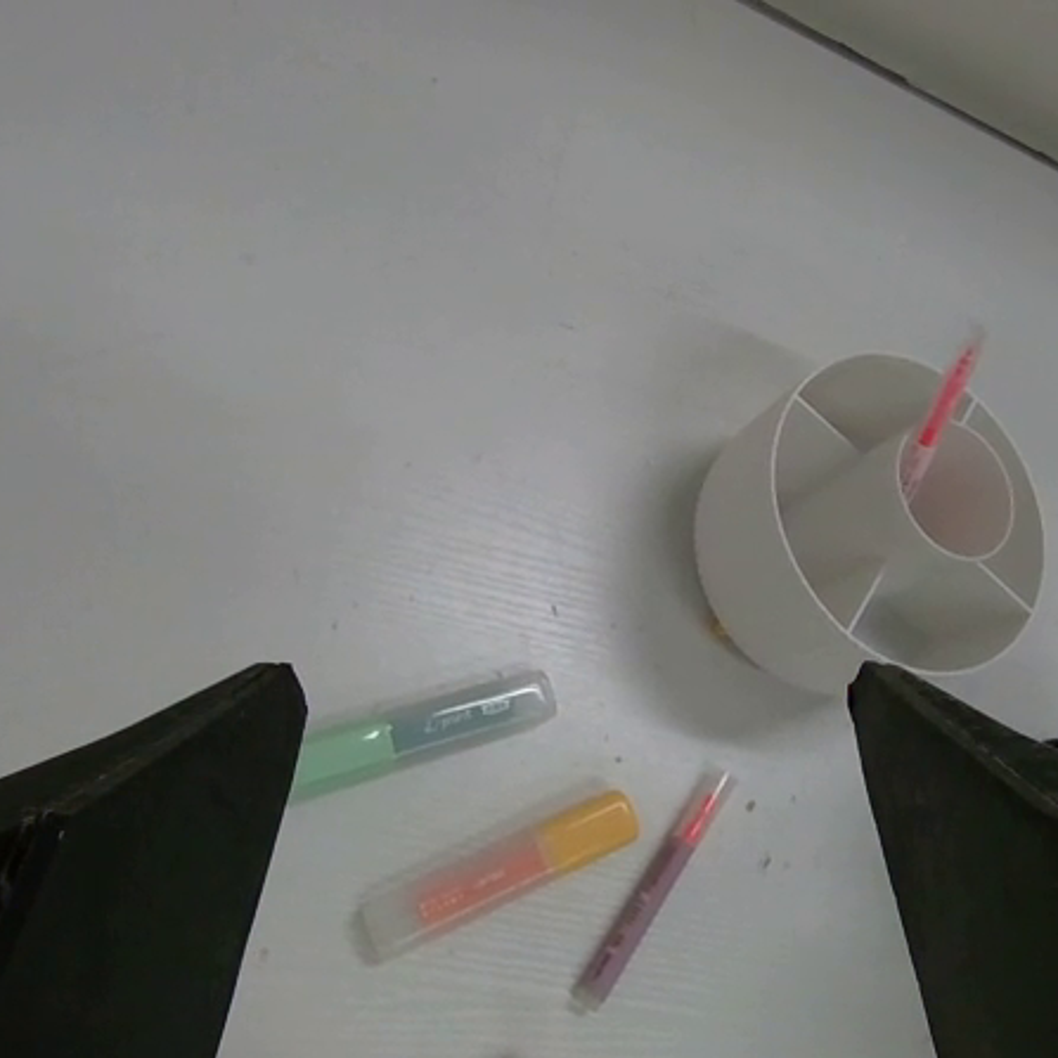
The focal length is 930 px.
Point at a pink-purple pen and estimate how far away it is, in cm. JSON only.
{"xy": [614, 952], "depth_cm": 38.9}
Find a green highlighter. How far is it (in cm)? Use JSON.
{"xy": [346, 756], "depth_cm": 35.7}
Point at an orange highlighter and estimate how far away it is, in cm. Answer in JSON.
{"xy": [420, 910], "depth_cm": 35.7}
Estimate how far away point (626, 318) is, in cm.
48.0
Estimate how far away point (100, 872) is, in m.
0.092
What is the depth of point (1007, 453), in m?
0.432
